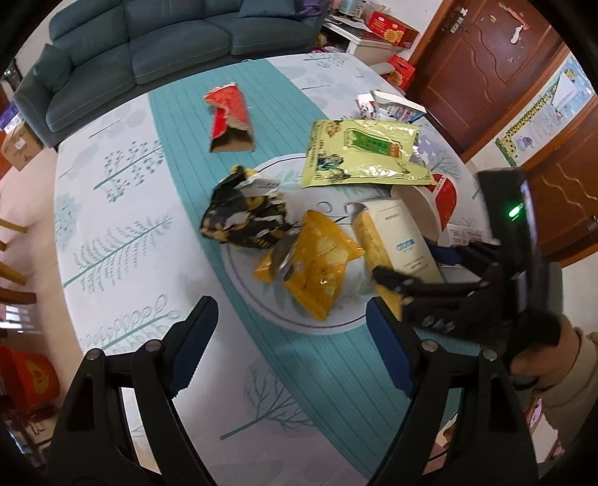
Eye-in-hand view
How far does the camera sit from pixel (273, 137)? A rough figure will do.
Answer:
0.28 m
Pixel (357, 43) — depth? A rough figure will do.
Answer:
1.14 m
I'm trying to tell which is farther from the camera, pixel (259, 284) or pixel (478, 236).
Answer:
Pixel (478, 236)
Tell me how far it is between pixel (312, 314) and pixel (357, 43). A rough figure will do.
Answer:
1.74 m
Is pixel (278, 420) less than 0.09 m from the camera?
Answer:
No
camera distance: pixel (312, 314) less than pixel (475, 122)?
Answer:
Yes
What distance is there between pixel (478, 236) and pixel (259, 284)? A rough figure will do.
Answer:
0.31 m
